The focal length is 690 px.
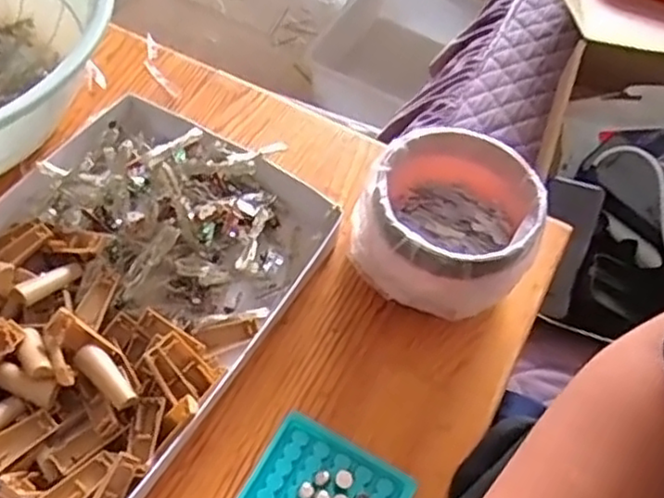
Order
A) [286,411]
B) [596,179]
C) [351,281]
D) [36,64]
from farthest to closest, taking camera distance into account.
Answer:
1. [596,179]
2. [36,64]
3. [351,281]
4. [286,411]

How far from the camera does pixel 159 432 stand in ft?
1.399

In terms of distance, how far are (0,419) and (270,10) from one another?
1.286 metres

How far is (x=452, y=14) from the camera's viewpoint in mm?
1506

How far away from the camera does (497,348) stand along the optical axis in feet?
1.714

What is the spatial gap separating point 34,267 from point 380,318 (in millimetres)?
257

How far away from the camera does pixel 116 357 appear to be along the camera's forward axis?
1.462 ft

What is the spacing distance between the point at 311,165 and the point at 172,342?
221 mm

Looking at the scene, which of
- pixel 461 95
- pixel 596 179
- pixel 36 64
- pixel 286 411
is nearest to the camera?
pixel 286 411

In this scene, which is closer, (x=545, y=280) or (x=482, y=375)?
(x=482, y=375)

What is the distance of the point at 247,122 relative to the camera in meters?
0.622

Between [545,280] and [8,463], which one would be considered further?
[545,280]

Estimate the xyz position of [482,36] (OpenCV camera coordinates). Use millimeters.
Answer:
(186, -263, 896)

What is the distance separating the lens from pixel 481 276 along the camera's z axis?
478mm

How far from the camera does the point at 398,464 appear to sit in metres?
0.455

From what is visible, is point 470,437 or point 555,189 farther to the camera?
point 555,189

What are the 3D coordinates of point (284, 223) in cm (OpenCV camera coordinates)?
(-3.8, -1.9, 54.8)

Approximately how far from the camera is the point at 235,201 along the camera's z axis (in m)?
0.519

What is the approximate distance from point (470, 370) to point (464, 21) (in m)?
1.169

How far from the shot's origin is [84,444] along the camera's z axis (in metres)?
0.422

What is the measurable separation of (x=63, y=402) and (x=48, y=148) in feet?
0.782

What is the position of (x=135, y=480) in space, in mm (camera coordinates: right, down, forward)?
(-120, 142, 410)

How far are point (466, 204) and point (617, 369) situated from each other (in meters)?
0.230
